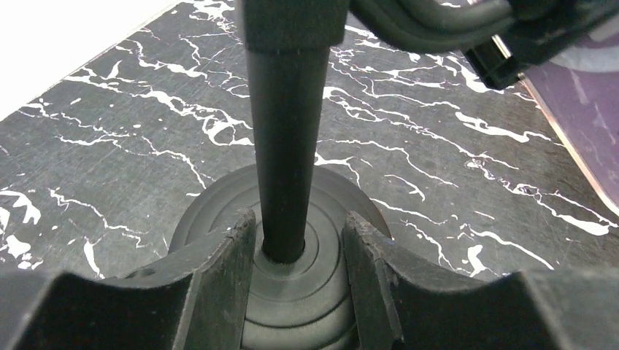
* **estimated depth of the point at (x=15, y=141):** 19.8 cm
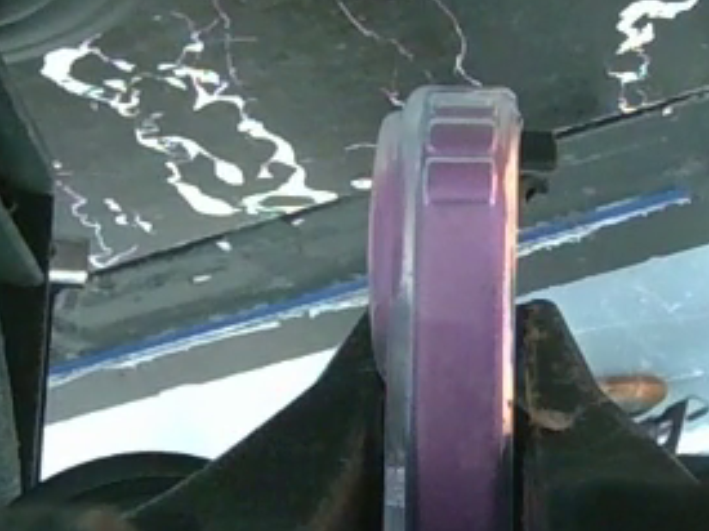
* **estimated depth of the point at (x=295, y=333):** 46.3 cm
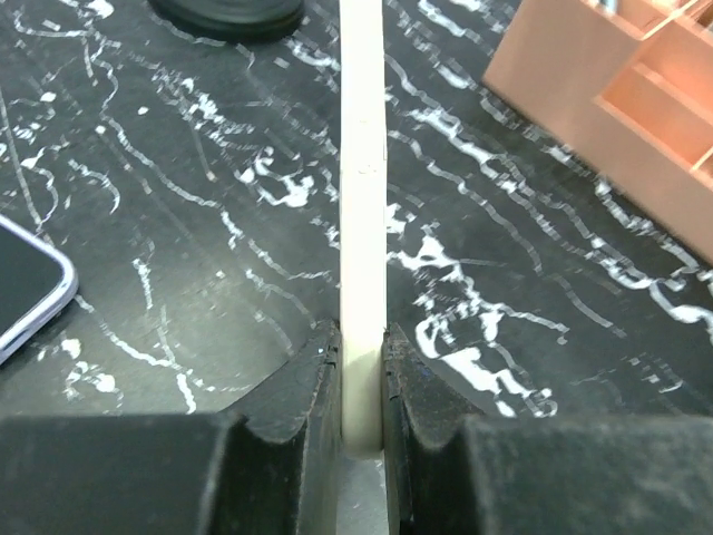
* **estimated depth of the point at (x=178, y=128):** 28.1 cm
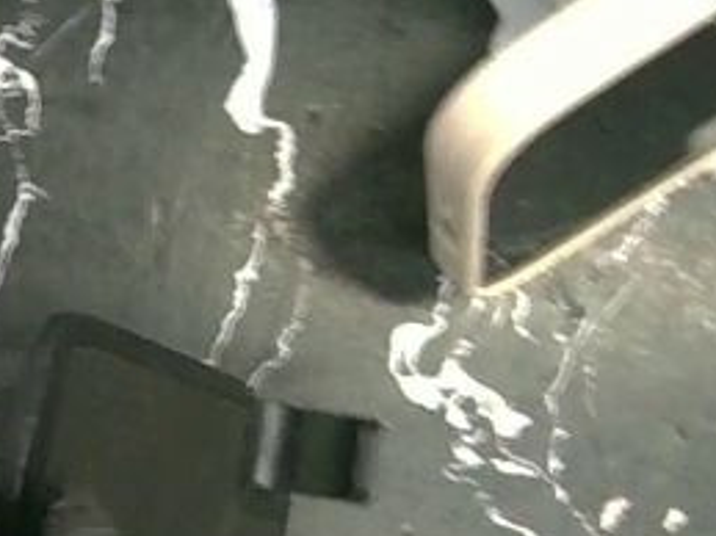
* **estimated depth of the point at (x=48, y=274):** 24.0 cm
